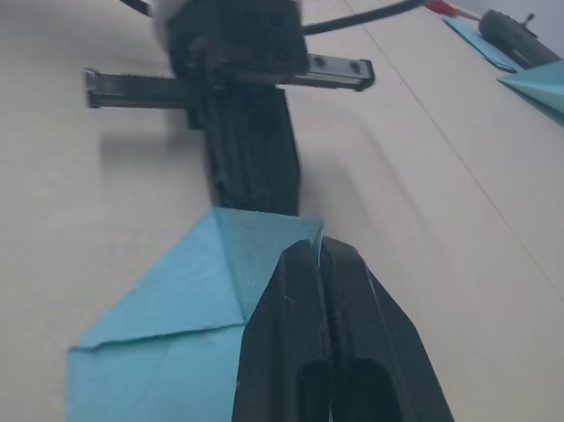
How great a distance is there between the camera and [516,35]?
51.3cm

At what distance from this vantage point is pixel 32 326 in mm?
110

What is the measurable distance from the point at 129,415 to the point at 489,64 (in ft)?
1.863

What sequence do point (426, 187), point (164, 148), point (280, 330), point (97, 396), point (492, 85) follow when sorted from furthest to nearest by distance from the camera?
point (492, 85) > point (426, 187) > point (164, 148) > point (97, 396) > point (280, 330)

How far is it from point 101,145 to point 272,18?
0.093 meters

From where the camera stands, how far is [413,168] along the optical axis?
0.796ft

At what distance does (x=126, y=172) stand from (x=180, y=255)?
0.162ft

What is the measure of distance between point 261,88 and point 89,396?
0.124 metres

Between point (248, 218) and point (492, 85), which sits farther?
point (492, 85)

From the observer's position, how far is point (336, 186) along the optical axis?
7.86 inches

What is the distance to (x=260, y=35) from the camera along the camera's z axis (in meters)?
0.132

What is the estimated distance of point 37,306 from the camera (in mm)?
114

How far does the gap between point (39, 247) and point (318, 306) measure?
0.110 meters

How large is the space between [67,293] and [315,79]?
125 millimetres

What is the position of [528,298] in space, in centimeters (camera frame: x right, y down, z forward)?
(14.3, 5.1, 20.3)

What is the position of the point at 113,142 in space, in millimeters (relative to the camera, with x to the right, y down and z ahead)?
(-77, -32, 163)

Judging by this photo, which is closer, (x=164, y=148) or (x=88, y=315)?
(x=88, y=315)

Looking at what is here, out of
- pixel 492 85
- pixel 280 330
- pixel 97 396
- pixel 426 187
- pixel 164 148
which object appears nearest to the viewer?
pixel 280 330

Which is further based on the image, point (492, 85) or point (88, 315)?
point (492, 85)

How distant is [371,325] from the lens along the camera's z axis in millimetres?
64

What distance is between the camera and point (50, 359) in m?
0.105

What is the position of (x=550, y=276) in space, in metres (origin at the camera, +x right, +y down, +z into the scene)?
(0.173, 0.042, 0.224)

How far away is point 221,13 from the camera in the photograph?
0.421ft
